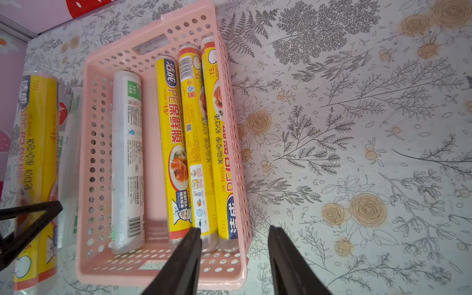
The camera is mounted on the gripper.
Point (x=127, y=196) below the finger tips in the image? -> No.
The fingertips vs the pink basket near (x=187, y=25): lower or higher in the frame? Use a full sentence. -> In the frame, the fingertips appear lower than the pink basket near (x=187, y=25).
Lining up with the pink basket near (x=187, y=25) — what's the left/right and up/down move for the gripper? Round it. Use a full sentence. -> Depth aside, aligning with the pink basket near (x=187, y=25) needs a move of 7 centimeters to the left and 13 centimeters up.
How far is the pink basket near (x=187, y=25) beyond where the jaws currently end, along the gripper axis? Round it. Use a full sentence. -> Counting only the direction the gripper points, the pink basket near (x=187, y=25) is ahead of the jaw tips by 25 centimeters.
